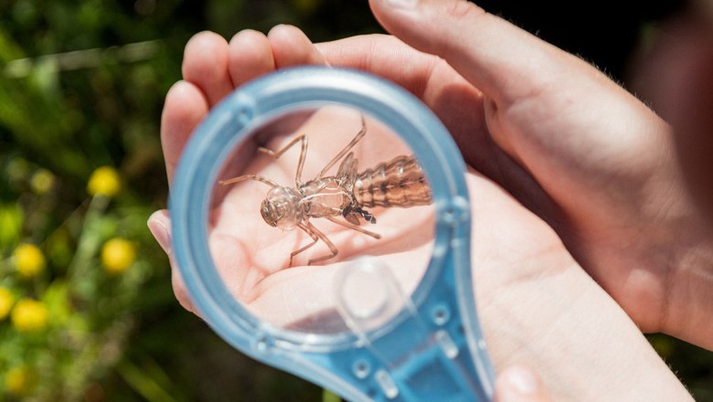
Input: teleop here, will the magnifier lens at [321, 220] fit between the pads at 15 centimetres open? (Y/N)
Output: Y
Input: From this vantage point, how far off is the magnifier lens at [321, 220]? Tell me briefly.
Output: The magnifier lens at [321, 220] lies at roughly 38.8 centimetres from the camera.
